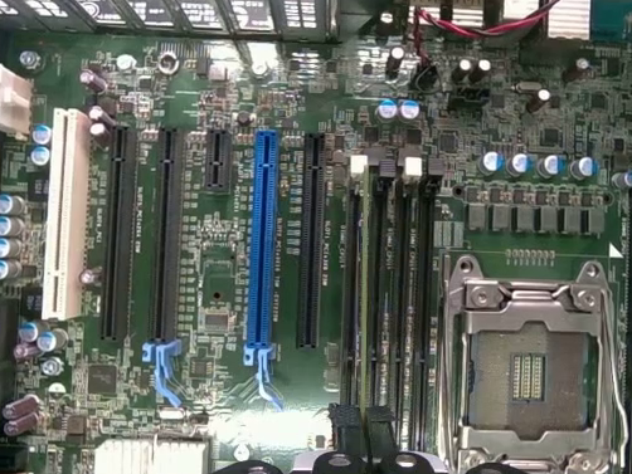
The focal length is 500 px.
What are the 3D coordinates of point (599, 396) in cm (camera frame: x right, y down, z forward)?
(12.1, 6.8, 20.5)

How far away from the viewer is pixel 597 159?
0.697ft

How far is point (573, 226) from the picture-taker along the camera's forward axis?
208mm

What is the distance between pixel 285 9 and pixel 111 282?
0.428 feet

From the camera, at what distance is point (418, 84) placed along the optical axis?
20.8 centimetres

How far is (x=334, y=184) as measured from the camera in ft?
0.70

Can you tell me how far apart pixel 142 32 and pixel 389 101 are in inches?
4.37

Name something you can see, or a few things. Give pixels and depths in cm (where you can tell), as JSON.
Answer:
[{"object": "ram", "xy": [365, 293]}, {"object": "CPU socket", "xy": [528, 370], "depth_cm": 20.8}]

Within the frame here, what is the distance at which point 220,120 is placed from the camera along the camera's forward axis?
0.712 feet

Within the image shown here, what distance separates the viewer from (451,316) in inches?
8.25

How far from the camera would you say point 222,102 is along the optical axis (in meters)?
0.22

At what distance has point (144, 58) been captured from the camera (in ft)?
0.72

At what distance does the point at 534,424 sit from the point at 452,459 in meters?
0.04

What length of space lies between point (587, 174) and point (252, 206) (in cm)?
14.3

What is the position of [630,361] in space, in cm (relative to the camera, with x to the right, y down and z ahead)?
(13.6, 5.4, 20.8)
